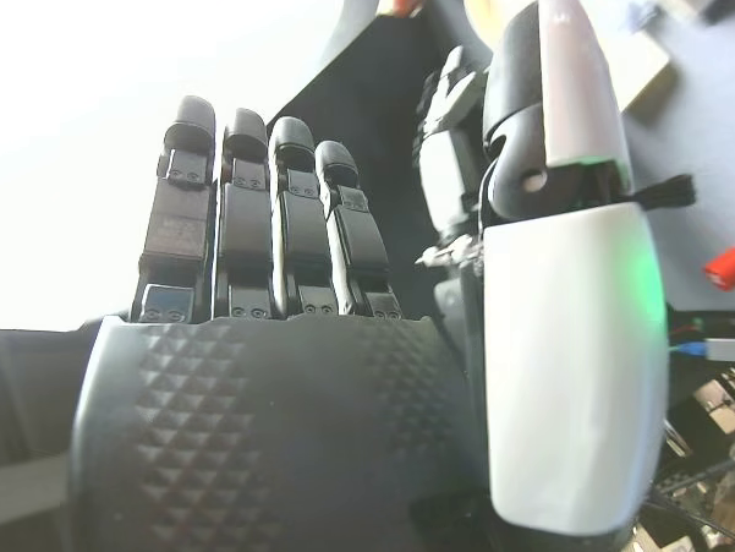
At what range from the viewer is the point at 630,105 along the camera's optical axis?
0.330 meters

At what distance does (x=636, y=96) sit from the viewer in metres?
0.306

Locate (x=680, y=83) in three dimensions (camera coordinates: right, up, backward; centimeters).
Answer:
(21.8, 13.4, -25.9)

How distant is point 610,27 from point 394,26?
1.348 ft

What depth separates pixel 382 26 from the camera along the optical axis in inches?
22.66

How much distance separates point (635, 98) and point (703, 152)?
0.069 meters

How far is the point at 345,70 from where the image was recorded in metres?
0.584

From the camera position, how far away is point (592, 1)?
0.261 m

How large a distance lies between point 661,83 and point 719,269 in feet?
0.576

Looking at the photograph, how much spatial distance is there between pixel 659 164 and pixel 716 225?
0.075 meters

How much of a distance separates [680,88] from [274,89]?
452mm

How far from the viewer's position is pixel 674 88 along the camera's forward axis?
0.881 feet

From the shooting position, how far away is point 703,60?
0.228 meters

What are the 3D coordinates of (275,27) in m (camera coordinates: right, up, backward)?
(-0.112, 0.302, -0.479)

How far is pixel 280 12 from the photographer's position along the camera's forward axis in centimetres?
47.1

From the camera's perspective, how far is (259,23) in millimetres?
465

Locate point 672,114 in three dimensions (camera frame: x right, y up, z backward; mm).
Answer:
(235, 125, -289)

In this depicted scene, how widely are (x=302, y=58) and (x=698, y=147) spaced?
45.9 cm
